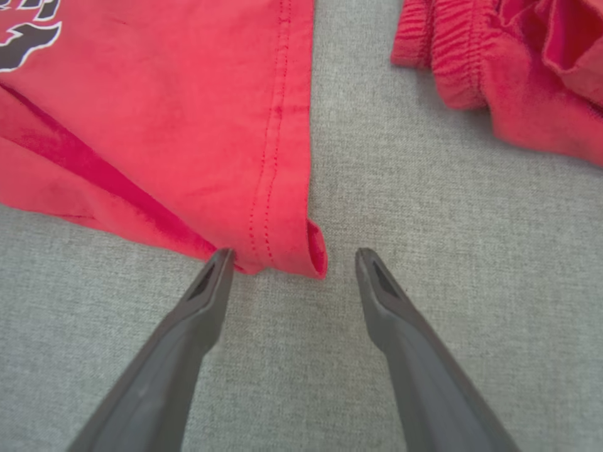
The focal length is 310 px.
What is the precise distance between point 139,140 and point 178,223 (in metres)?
0.035

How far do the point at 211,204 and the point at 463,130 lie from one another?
112mm

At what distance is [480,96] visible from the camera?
111mm

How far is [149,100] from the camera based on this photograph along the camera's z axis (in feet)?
0.411

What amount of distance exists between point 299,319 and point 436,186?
77 mm

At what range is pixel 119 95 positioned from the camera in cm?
12.6

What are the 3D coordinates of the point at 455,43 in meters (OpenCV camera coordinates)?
(0.056, -0.066, 0.108)

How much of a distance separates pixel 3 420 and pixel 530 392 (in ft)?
0.618

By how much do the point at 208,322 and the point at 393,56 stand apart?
13.8 cm

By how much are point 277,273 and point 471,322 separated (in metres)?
0.072

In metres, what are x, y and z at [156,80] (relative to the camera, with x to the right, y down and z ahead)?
(-0.063, -0.063, 0.132)

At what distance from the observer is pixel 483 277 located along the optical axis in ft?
0.374

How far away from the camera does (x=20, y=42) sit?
148mm

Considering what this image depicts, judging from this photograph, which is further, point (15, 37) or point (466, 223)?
point (15, 37)

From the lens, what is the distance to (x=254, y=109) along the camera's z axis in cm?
13.1

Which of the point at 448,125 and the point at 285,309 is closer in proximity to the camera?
the point at 285,309

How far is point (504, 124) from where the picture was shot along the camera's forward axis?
0.372 feet

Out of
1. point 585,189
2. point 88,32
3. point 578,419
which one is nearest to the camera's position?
point 578,419

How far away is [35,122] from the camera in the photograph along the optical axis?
0.133m

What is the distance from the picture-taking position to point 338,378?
4.09 inches

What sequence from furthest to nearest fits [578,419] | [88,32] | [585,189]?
[88,32] → [585,189] → [578,419]

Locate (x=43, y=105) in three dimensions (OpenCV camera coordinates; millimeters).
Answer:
(-112, -52, 129)

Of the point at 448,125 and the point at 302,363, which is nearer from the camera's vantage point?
the point at 302,363
